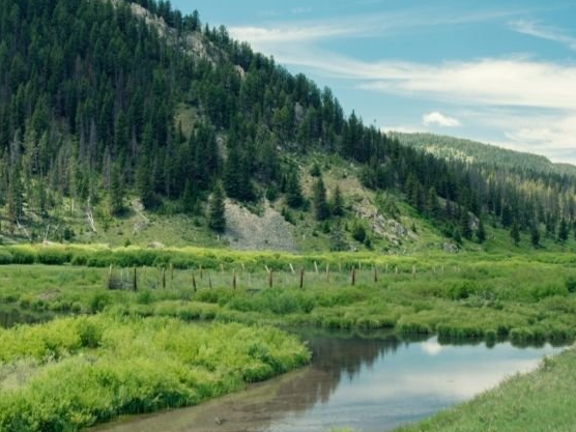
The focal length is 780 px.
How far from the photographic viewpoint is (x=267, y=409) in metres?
29.7

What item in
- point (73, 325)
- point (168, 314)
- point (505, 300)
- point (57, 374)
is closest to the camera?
point (57, 374)

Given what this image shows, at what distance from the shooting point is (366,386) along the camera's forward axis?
3509 cm

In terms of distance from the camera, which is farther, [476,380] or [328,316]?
[328,316]

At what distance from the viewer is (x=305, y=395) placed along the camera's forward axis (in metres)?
32.7

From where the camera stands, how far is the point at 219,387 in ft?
105

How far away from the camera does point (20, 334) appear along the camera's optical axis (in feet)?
115

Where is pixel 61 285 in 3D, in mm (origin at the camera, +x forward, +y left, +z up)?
(66669, 19646, -6032)

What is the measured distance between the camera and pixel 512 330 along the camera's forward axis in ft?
173

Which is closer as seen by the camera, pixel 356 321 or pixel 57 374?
pixel 57 374

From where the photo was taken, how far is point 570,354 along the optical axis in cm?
3048

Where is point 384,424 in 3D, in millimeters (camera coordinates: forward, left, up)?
(28048, -3470, -7482)

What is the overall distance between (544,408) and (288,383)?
587 inches

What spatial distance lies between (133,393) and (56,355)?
791 cm

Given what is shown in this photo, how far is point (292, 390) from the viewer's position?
110ft

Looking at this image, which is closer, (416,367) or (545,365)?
(545,365)

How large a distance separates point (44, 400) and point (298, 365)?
1623 cm

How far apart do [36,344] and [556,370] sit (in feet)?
70.0

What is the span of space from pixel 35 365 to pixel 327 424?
40.6ft

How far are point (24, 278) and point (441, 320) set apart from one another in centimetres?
3765

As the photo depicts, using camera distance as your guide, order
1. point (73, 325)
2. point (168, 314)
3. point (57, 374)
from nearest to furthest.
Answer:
point (57, 374) < point (73, 325) < point (168, 314)

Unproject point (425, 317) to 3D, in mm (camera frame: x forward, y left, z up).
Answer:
(55369, -9646, -7169)

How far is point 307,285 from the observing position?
66179 millimetres
